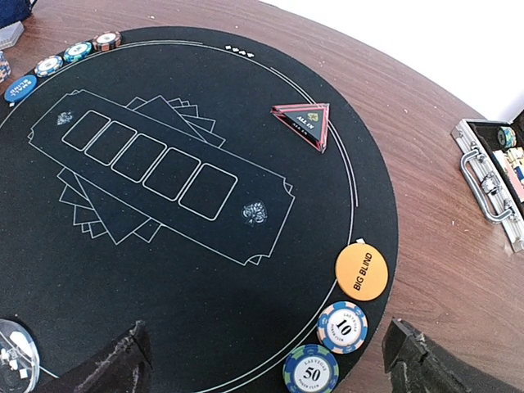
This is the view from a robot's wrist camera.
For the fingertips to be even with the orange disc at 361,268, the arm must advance 4.2 inches.
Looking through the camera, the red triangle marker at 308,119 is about 11.0 inches away.
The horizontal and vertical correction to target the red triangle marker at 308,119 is 1.6 inches to the right and 1.8 inches up.
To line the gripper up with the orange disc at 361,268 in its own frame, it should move 3.0 inches to the right and 2.1 inches down.
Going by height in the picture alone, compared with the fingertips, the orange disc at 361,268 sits higher.
